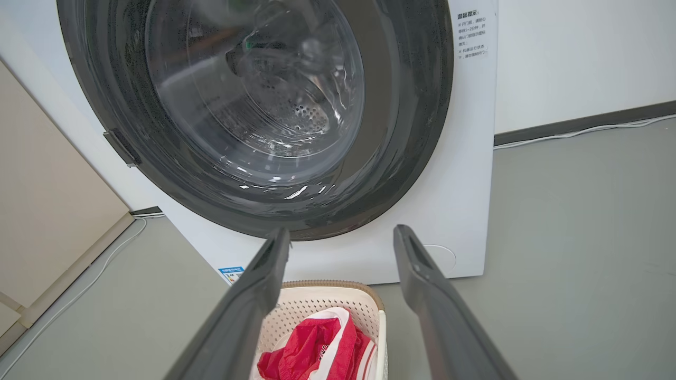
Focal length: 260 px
Input: What's the z-distance of the basket from the camera? [centimeters]
Output: 48
Input: Which is farther from the spot the photo was taken from, the point at (609, 181) or the point at (248, 179)?
Output: point at (609, 181)
